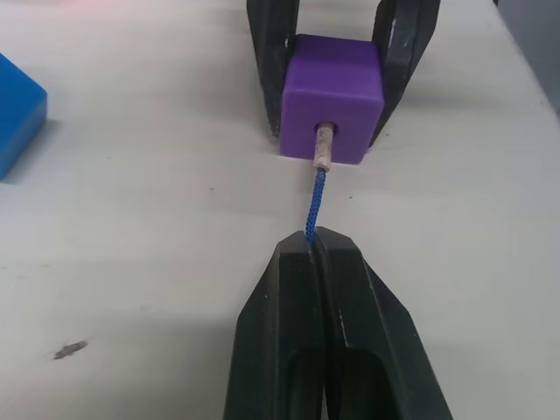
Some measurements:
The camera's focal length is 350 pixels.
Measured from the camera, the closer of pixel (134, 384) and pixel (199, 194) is pixel (134, 384).
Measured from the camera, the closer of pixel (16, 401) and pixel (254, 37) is pixel (16, 401).
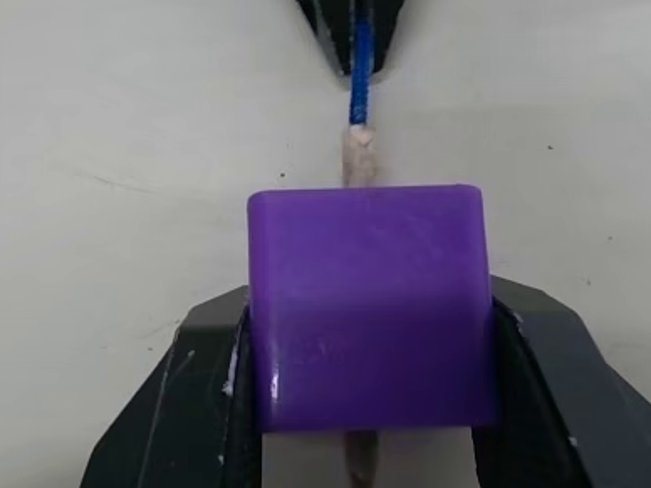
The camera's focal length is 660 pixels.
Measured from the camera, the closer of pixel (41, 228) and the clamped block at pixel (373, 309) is the clamped block at pixel (373, 309).
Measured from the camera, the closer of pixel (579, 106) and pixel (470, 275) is pixel (470, 275).
